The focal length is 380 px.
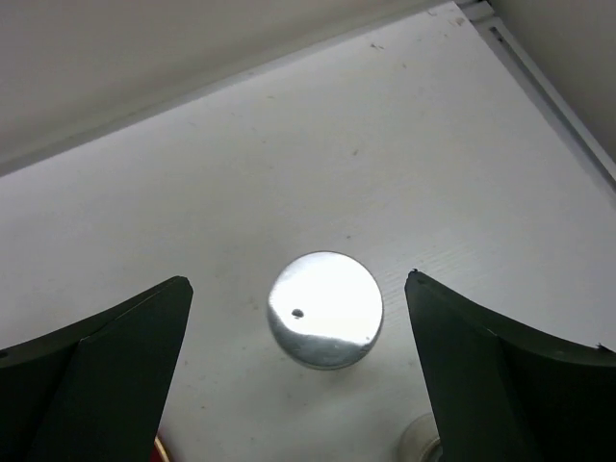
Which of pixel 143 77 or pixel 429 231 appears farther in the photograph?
pixel 143 77

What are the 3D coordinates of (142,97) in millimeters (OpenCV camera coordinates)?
(-189, -155, 426)

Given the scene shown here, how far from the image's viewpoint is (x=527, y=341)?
7.9cm

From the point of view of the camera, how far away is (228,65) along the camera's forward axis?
42.6 cm

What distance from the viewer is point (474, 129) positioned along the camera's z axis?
38.6 cm

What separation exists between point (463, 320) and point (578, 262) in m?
0.310

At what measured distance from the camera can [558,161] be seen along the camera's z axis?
365 mm

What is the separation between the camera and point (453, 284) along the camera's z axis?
33.3 cm

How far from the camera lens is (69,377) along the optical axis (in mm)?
76

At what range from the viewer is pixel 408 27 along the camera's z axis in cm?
44.1

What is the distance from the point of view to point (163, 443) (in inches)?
12.16

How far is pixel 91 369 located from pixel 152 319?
3.1 cm

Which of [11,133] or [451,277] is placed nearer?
[451,277]

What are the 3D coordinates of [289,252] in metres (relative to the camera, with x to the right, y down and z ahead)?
(-0.019, 0.017, 0.354)

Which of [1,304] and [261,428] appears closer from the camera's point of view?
[261,428]

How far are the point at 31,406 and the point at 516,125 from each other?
434 mm

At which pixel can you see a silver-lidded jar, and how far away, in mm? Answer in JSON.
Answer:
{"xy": [326, 310], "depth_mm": 184}

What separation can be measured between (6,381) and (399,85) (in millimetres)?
426
